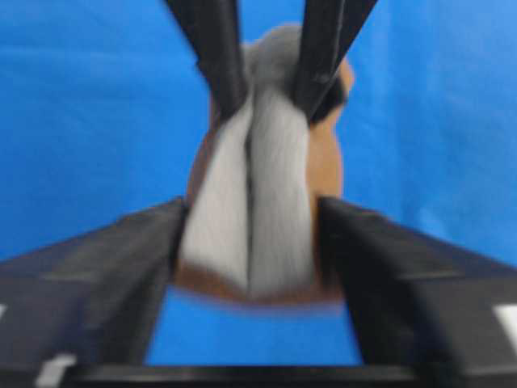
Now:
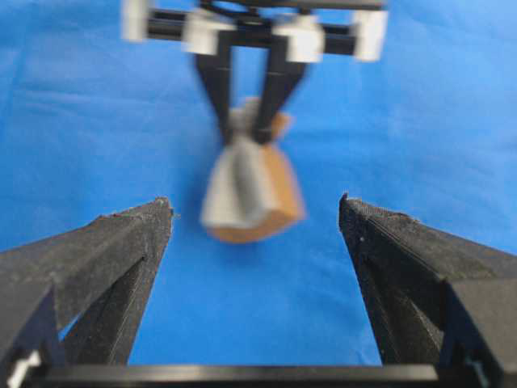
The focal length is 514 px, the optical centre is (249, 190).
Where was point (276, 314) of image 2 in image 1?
[278, 343]
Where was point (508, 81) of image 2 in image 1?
out of view
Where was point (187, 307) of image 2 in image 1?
[172, 338]
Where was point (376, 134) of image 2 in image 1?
[406, 98]
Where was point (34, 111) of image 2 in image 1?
out of view
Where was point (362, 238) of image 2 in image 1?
on the gripper
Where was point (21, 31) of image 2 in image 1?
out of view
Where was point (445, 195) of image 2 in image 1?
[489, 181]
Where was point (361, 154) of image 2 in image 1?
[386, 127]
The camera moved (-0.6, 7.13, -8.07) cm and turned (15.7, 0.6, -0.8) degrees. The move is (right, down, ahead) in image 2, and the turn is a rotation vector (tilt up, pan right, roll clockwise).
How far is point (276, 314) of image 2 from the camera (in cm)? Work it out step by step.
Match in image 1: (278, 343)
Lens distortion: small
With the camera's turn undone = (278, 343) rotated by (-15.7, -0.6, 0.8) degrees = (273, 515)
Parallax in y = 515 - 314 = 201 px
Pixels from centre = 515 - 190 = 325 px
Depth = (focal length × move down - pixels from centre × move ahead) / parallax = (514 × 7.13 - 325 × (-8.07)) / 201 = (3664.82 - (-2622.75)) / 201 = 6287.57 / 201 = 31.3 cm
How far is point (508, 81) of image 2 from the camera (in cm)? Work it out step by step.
Match in image 1: out of view, so can't triangulate
Depth ≈ 41.3 cm
